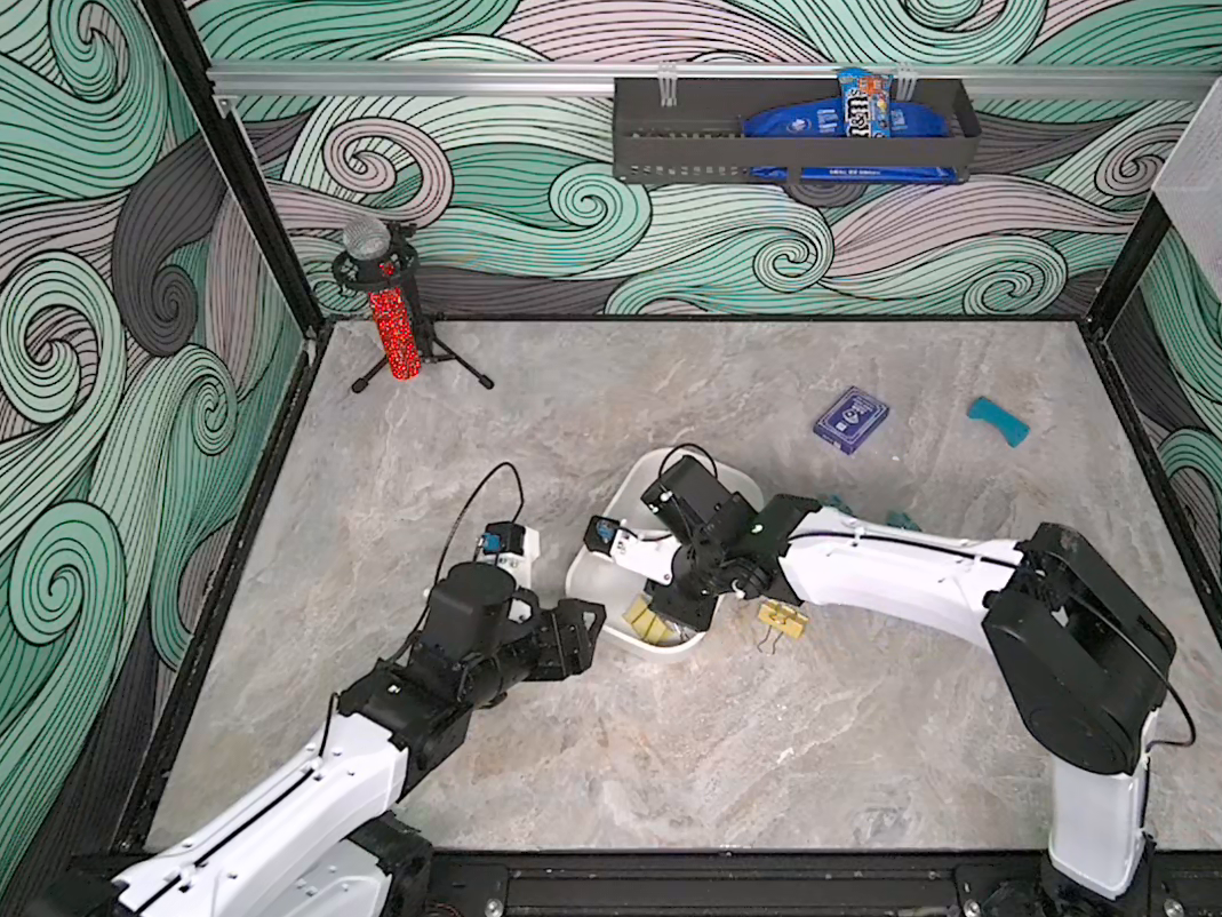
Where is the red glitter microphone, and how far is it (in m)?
(399, 344), 1.047 m
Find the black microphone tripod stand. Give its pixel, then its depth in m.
(394, 271), 0.955 m
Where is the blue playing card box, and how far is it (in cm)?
(847, 422), 109.0 cm
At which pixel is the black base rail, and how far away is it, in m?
(979, 912), 0.741 m
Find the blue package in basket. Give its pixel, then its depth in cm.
(868, 108), 91.8 cm
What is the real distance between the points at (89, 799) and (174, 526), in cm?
28.0
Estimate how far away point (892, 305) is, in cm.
126.7
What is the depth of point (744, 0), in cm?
91.8
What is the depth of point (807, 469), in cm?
106.8
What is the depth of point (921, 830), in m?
0.796
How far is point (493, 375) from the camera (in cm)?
116.7
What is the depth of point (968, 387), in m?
1.162
